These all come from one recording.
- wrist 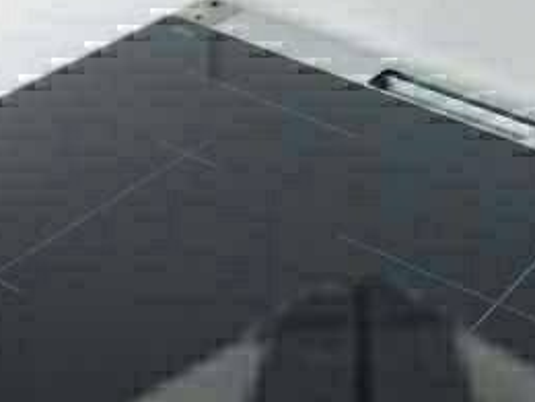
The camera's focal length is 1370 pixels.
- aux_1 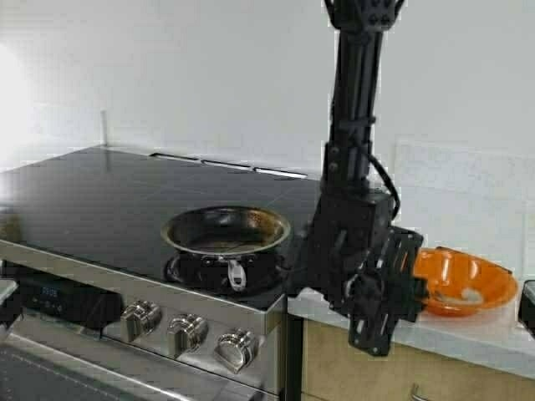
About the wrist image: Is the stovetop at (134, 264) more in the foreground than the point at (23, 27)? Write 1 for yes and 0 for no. 1
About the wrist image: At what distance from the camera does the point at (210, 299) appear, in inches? approximately 31.6 inches
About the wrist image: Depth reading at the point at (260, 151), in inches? approximately 37.4 inches
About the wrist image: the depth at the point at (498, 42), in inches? approximately 39.6 inches
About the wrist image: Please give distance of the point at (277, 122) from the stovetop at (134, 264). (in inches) approximately 7.8 inches
